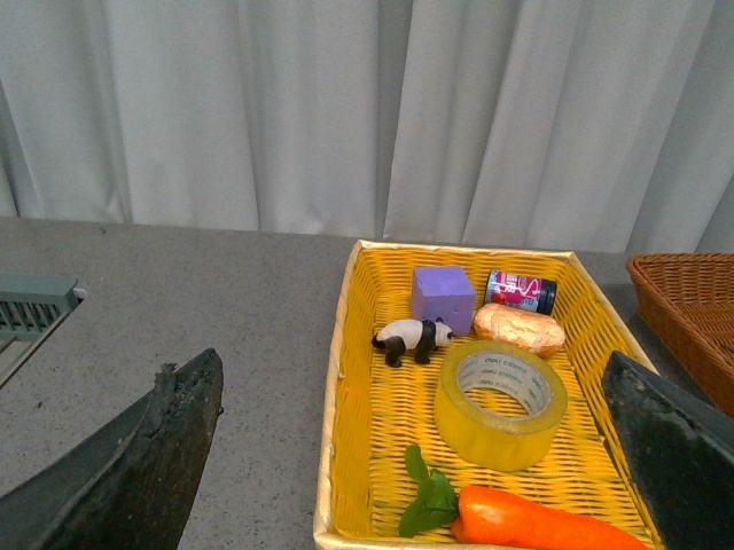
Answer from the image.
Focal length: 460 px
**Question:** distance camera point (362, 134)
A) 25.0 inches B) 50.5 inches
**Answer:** A) 25.0 inches

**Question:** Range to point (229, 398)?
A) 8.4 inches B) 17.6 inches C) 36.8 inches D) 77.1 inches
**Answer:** B) 17.6 inches

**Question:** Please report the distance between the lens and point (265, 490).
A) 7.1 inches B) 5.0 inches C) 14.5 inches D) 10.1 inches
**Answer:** C) 14.5 inches

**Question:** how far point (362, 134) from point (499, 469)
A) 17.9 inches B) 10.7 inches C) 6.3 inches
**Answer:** A) 17.9 inches

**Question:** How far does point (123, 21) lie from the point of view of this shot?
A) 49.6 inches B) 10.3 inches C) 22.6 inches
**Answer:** C) 22.6 inches

